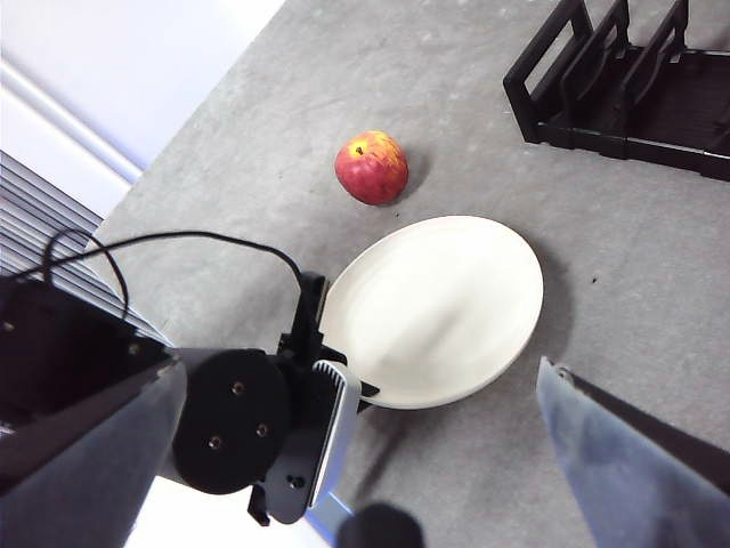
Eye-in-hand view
1. distance camera the plate
Report lengths in centimetres. Return JSON.
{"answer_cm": 44.8}
2. distance camera the apple
Report lengths in centimetres. Return JSON.
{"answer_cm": 51.7}
3. what is distance between the apple @ [371, 168] and the plate @ [431, 313]
Report lengths in centimetres. Return JSON.
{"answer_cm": 16.5}
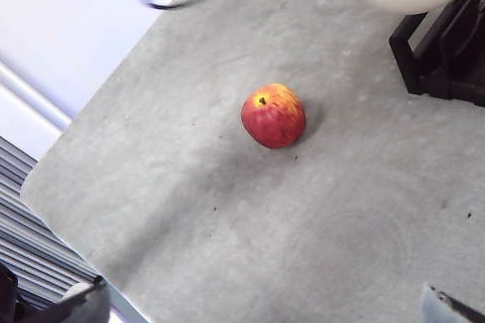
4. distance camera the apple @ [273, 116]
Report lengths in centimetres. Return JSON.
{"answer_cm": 51.7}
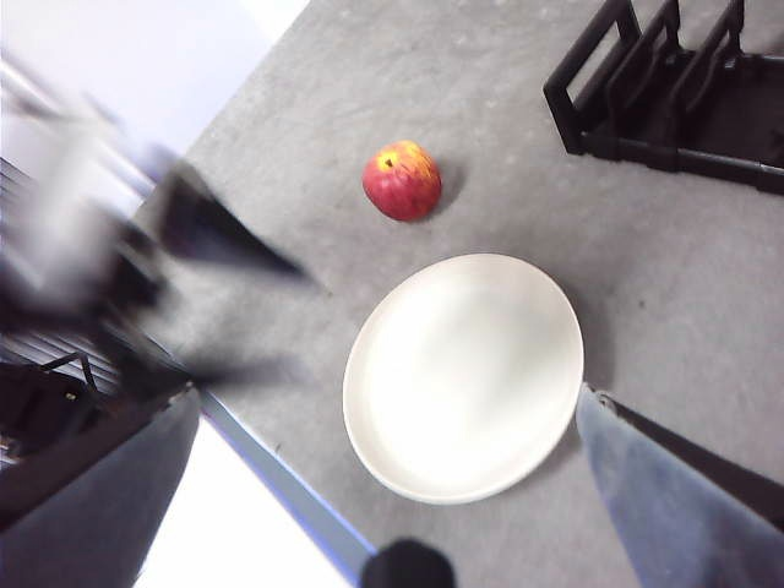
5. distance camera the plate
Report lengths in centimetres. Return JSON.
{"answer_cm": 44.2}
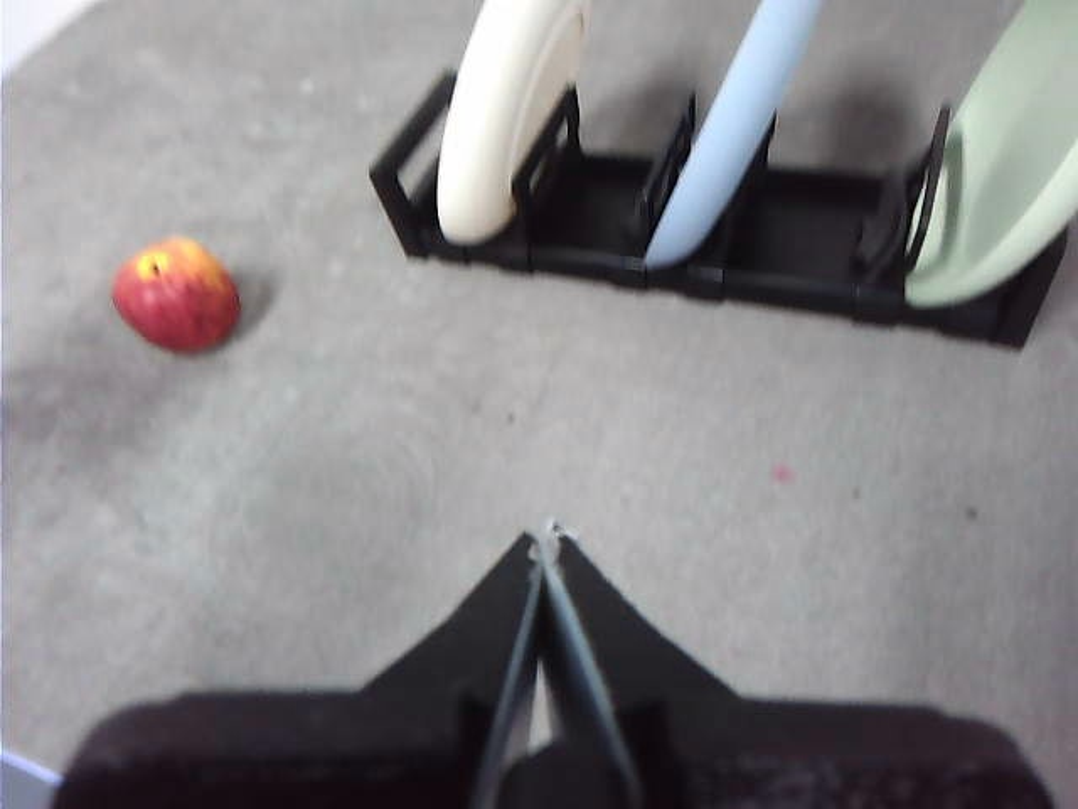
6. distance camera the apple
Report lengths in centimetres. Return JSON.
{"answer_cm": 49.5}
